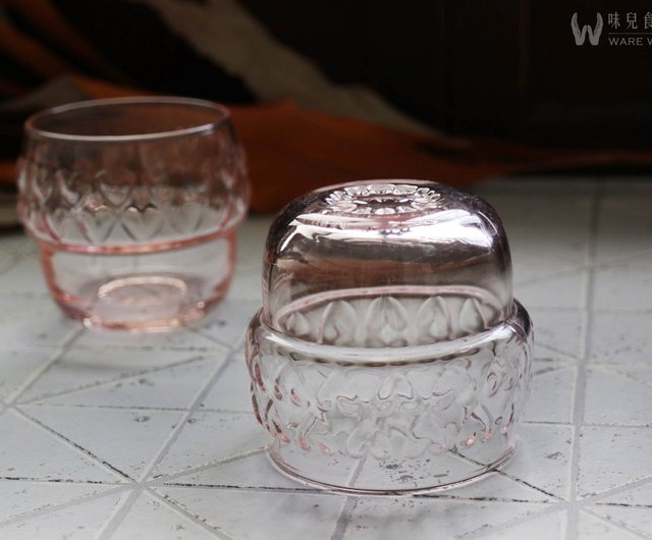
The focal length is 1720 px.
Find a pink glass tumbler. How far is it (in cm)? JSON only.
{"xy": [134, 208], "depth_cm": 64.4}
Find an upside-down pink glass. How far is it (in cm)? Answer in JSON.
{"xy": [389, 339], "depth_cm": 50.5}
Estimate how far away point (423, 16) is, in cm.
85.7
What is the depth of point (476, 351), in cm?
50.5
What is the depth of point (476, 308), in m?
0.513
